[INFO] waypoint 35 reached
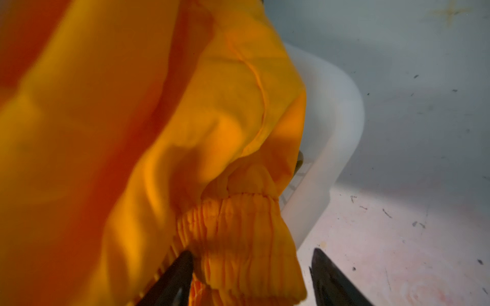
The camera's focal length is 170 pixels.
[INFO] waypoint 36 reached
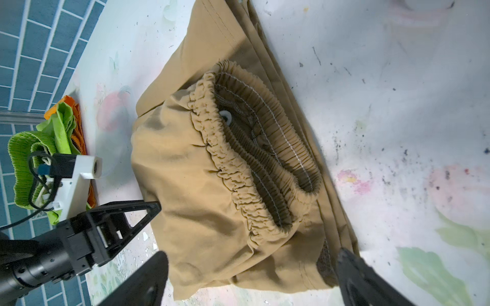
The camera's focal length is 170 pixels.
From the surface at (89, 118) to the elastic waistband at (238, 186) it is 53.9 centimetres.
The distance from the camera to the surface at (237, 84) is 15.3 centimetres.
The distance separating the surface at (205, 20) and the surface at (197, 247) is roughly 24.5 centimetres.
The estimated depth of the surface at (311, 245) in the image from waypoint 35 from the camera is 18.5 centimetres.
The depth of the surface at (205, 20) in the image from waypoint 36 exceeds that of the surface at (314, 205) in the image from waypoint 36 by 2.9 centimetres.
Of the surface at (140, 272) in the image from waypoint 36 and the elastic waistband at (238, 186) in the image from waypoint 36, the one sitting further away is the elastic waistband at (238, 186) in the image from waypoint 36.
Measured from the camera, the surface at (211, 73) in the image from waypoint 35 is 8.1 centimetres away.
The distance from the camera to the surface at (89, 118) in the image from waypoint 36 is 45.9 centimetres.
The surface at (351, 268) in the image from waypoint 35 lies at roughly 17.0 centimetres from the camera.
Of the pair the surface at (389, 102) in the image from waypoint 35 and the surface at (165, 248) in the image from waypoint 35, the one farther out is the surface at (389, 102) in the image from waypoint 35.
